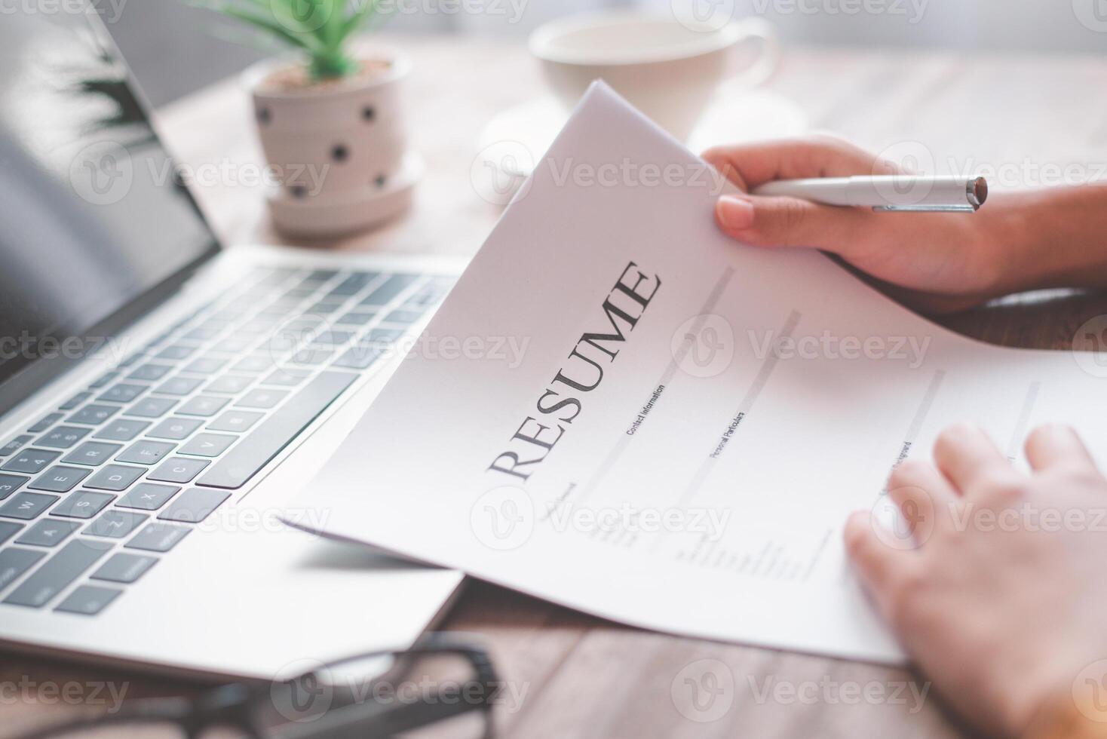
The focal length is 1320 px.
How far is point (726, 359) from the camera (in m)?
0.455
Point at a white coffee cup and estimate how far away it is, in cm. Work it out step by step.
Location: (652, 61)
Endpoints: (530, 52), (776, 65)
Span in the image = √((776 − 530)² + (65 − 52)²) = 246 px
True span ≈ 11.5 cm
Distance = focal length × true span ÷ span in the image = 1320 × 11.5 ÷ 246 = 61.7 cm
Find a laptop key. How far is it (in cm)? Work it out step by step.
Location: (277, 430)
Endpoints: (210, 487), (349, 373)
Span in the image = √((349 − 210)² + (487 − 373)²) = 180 px
True span ≈ 6.3 cm
Distance = focal length × true span ÷ span in the image = 1320 × 6.3 ÷ 180 = 46.2 cm
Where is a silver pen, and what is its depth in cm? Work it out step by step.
Location: (886, 193)
Endpoints: (752, 191), (985, 194)
Span in the image = √((985 − 752)² + (194 − 191)²) = 233 px
True span ≈ 8.3 cm
Distance = focal length × true span ÷ span in the image = 1320 × 8.3 ÷ 233 = 47.0 cm
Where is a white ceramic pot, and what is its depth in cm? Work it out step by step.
Location: (335, 146)
Endpoints: (328, 82), (345, 232)
Span in the image = √((345 − 328)² + (232 − 82)²) = 151 px
True span ≈ 7.1 cm
Distance = focal length × true span ÷ span in the image = 1320 × 7.1 ÷ 151 = 62.1 cm
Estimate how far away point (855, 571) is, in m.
0.389
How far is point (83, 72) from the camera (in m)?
0.563
